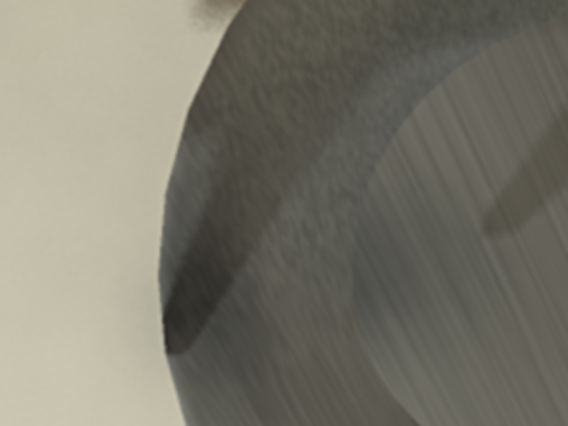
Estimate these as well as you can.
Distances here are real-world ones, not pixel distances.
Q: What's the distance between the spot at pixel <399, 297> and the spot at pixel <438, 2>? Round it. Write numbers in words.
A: five centimetres
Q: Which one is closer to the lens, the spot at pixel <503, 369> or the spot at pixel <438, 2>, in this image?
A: the spot at pixel <438, 2>
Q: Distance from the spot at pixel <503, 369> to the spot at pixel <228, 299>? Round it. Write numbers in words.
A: six centimetres
